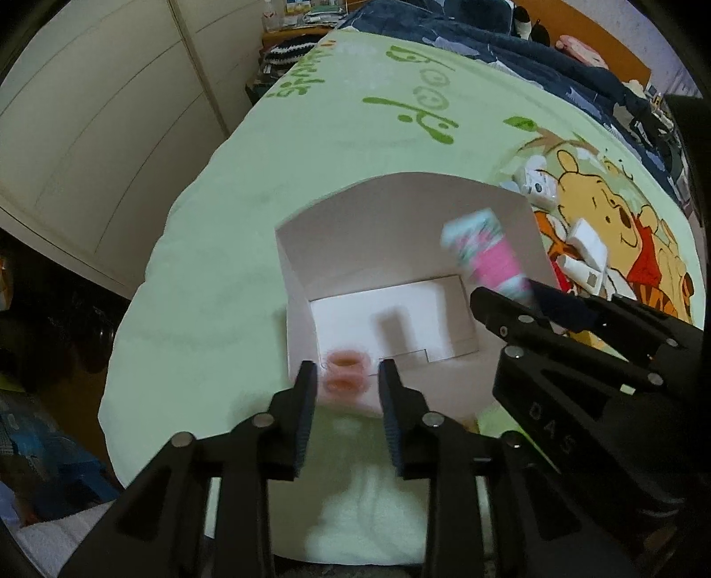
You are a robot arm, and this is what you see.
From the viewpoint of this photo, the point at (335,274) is 270 mm away.
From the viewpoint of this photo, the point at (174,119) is 731 mm away.
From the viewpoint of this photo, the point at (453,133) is 415 mm away.
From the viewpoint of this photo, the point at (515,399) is 65 mm away.
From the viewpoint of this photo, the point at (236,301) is 323 mm away.
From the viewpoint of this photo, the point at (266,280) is 330 mm away.
